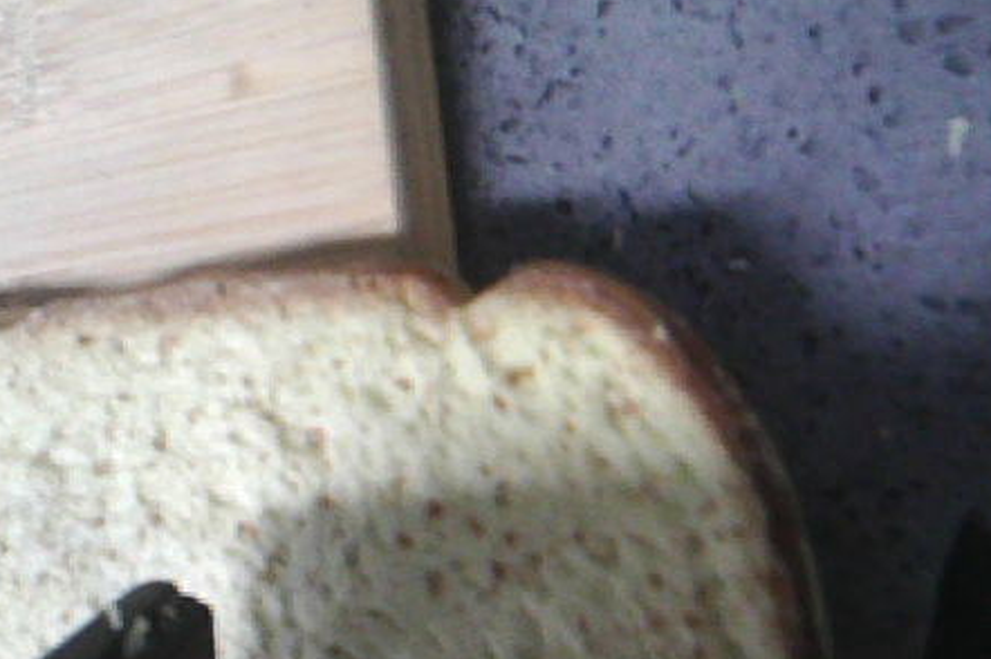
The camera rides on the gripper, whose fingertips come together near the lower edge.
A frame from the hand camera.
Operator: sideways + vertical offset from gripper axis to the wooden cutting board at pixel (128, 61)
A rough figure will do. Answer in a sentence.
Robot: It's 3 inches left and 2 inches up in the gripper's frame.
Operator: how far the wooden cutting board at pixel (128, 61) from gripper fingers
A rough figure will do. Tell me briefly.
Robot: 4 inches away.
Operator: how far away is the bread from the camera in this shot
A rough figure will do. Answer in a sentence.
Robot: I'd say 5 inches.
